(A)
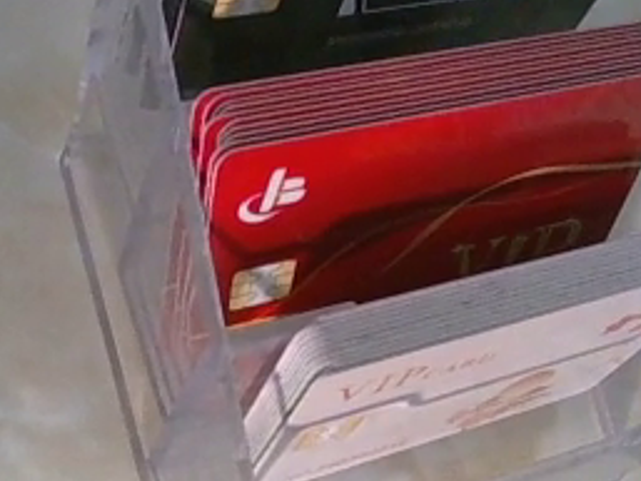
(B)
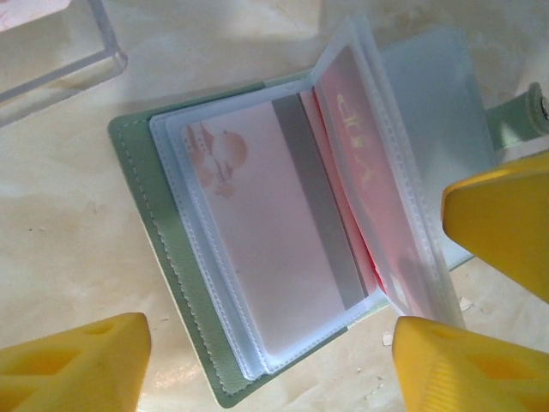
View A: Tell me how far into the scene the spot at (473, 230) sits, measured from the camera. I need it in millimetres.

It's roughly 171 mm from the lens.

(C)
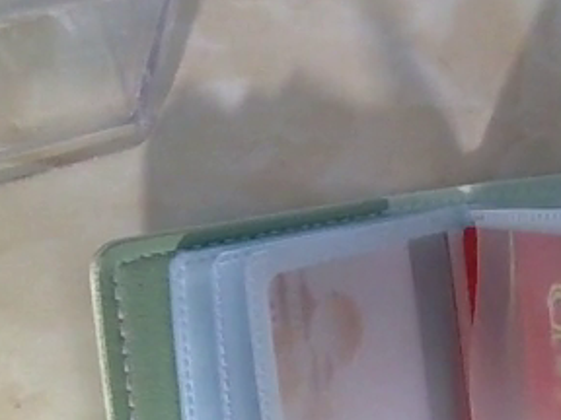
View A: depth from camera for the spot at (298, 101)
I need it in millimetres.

I'd say 140 mm.

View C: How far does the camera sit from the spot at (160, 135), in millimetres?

Looks like 135 mm.

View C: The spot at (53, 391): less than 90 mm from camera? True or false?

false

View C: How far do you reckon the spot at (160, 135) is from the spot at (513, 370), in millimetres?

I'd say 78 mm.

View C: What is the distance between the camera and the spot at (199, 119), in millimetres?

138 mm from the camera.

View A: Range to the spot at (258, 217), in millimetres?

The depth is 144 mm.

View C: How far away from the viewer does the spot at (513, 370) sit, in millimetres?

It's 141 mm away.

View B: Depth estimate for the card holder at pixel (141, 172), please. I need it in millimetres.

Depth: 106 mm.

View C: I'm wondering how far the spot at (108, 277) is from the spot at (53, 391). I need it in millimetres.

I get 21 mm.

